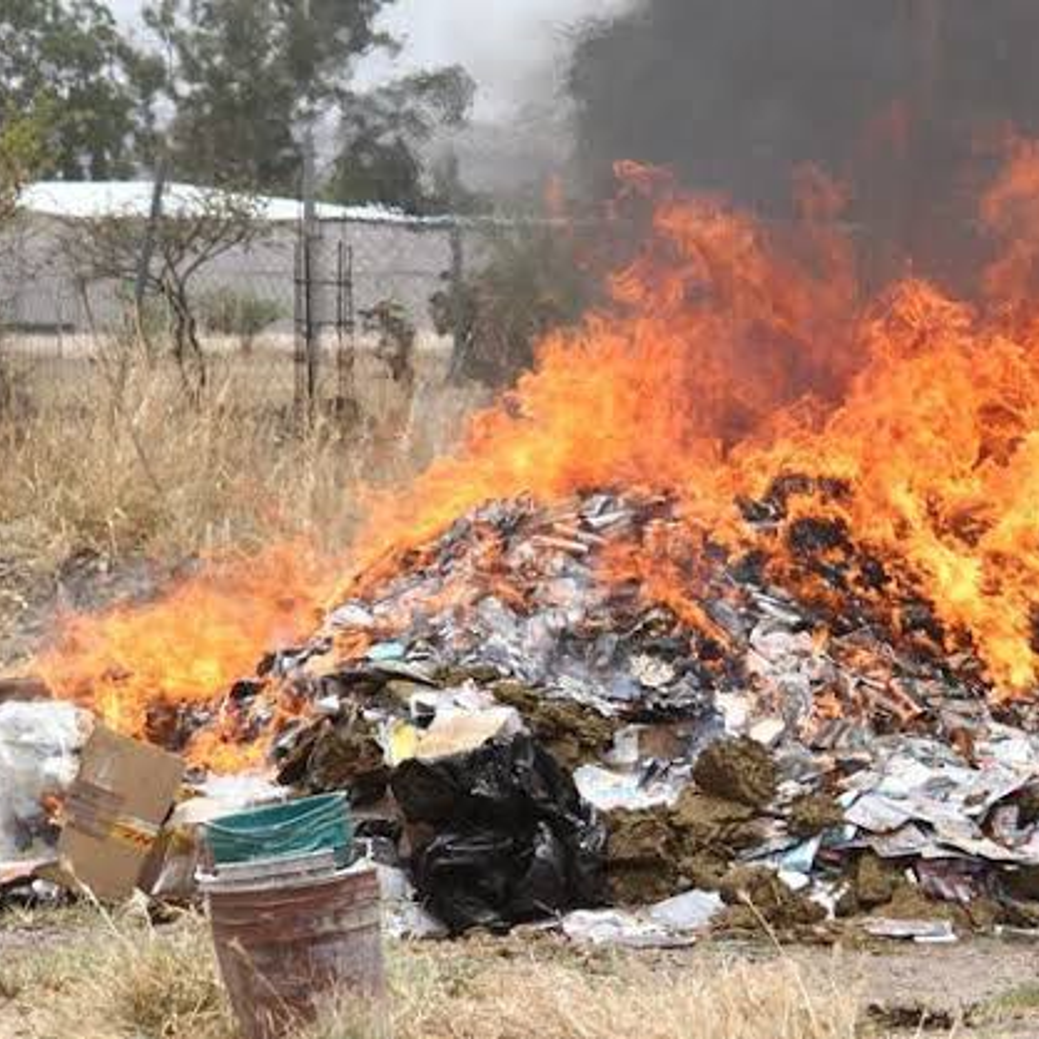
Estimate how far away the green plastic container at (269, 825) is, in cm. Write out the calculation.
Endpoints: (203, 831), (354, 828)
Actual size: about 37.9 cm
Size in the image = sqrt((354 - 203)^2 + (831 - 828)^2) = 151 px
Focal length: about 4100 px
Depth = focal length * actual size / size in the image = 4100 * 37.9 / 151 = 1029.1 cm
